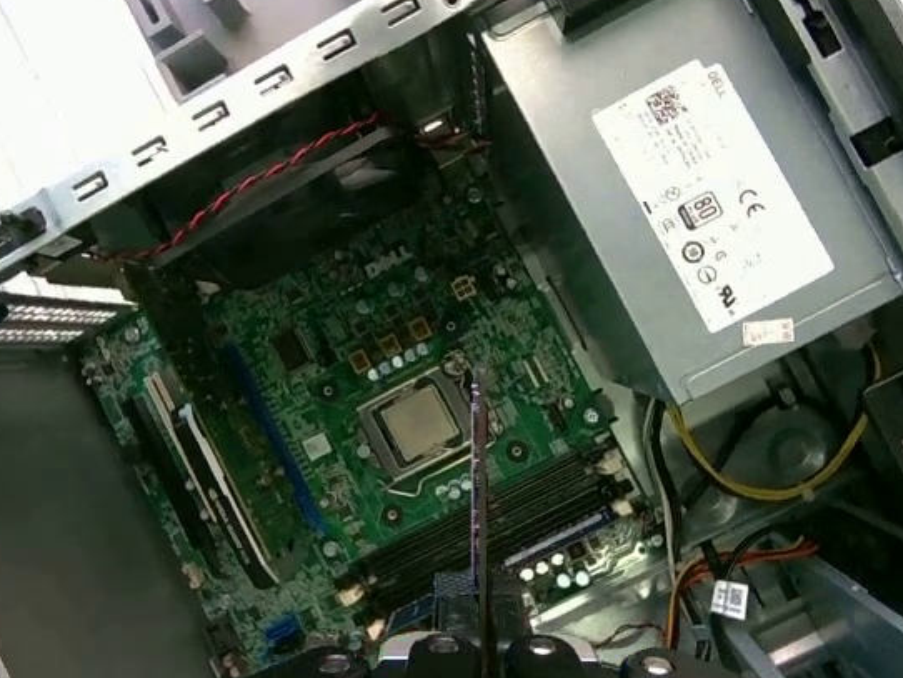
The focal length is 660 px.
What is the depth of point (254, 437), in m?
0.330
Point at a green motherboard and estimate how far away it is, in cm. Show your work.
Location: (325, 377)
Endpoints: (151, 503), (554, 318)
Span in the image = sqrt((554 - 151)**2 + (503 - 318)**2) = 443 px
Real span ~ 24.2 cm
Depth = focal length * real span / span in the image = 660 * 24.2 / 443 = 36.1 cm
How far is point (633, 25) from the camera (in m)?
0.206
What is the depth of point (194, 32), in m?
0.363
